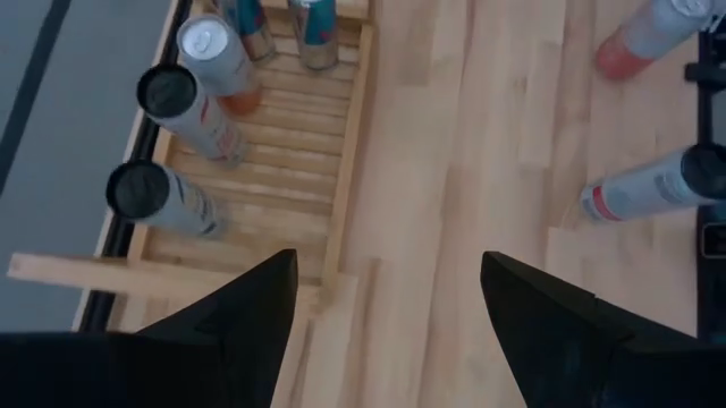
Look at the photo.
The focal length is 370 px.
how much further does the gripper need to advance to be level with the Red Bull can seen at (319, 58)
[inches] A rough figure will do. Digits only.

16

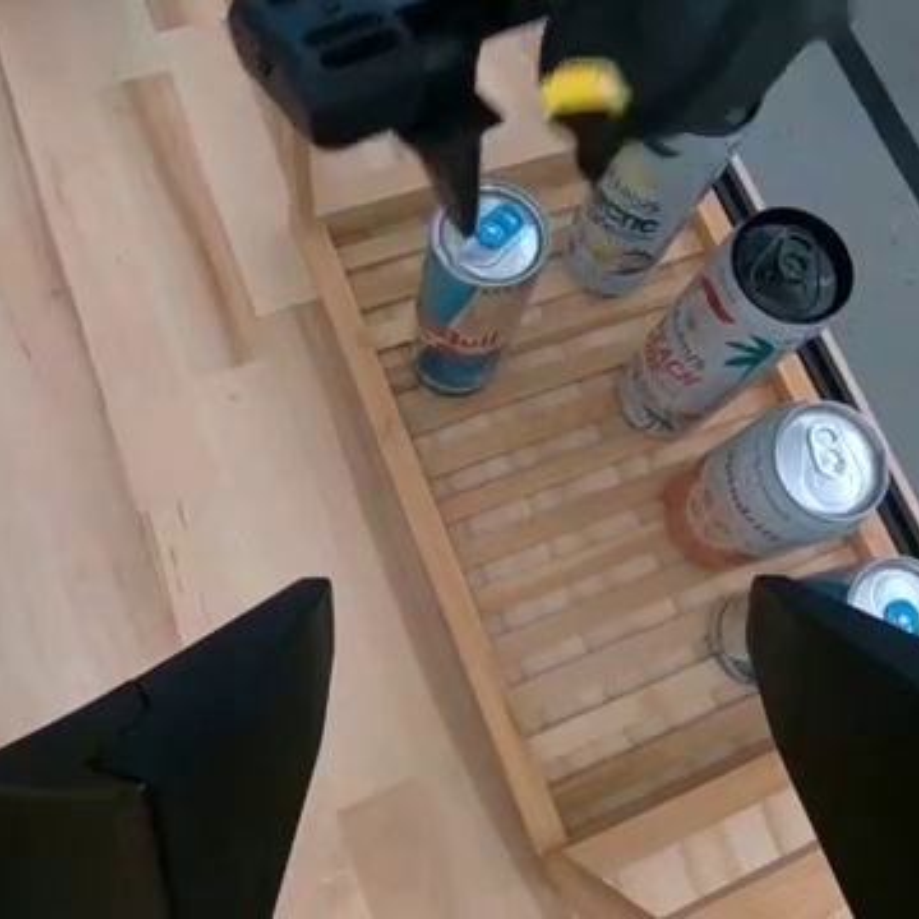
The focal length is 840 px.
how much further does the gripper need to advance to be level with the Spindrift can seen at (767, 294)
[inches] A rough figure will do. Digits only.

10

